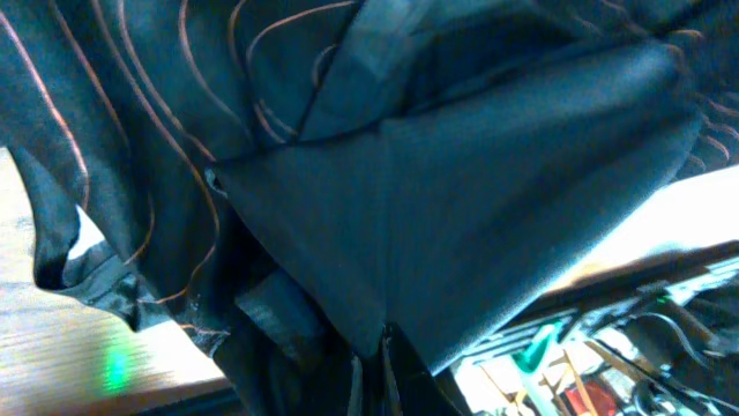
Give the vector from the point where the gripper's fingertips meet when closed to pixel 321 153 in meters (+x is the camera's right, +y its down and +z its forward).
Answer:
(-0.021, -0.058, 0.068)

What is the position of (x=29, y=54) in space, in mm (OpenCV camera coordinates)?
(-97, -43, 105)

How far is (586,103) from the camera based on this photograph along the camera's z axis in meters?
0.20

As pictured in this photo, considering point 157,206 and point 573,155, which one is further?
point 573,155

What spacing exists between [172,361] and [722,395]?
1.468 ft

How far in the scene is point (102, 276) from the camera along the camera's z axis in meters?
0.16

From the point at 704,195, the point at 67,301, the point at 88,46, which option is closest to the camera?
the point at 88,46

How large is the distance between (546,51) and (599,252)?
0.24 m

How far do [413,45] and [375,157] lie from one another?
50 mm

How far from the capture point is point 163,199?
151 mm

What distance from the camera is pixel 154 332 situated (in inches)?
8.16

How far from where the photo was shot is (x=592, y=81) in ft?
0.64

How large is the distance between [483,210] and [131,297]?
177 mm

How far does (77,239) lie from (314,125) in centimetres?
10.9

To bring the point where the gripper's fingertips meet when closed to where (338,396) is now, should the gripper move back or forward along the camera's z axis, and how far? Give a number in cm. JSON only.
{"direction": "back", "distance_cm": 3.5}

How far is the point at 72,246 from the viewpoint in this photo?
0.15m

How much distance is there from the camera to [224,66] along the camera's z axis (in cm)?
13.5

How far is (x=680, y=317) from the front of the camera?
37.8 cm

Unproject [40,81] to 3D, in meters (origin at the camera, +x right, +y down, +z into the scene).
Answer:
(-0.098, -0.037, 0.109)

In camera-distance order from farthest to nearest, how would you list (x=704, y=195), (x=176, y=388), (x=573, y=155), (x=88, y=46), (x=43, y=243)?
1. (x=704, y=195)
2. (x=176, y=388)
3. (x=573, y=155)
4. (x=43, y=243)
5. (x=88, y=46)

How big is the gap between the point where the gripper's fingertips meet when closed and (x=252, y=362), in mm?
93

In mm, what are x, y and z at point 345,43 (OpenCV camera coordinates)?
(-10, -64, 145)

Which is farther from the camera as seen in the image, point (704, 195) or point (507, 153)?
point (704, 195)

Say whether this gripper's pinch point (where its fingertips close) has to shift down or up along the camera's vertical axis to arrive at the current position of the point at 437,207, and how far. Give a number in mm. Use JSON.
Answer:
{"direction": "up", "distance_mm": 34}

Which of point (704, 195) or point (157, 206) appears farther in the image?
point (704, 195)

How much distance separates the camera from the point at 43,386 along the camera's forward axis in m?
0.20
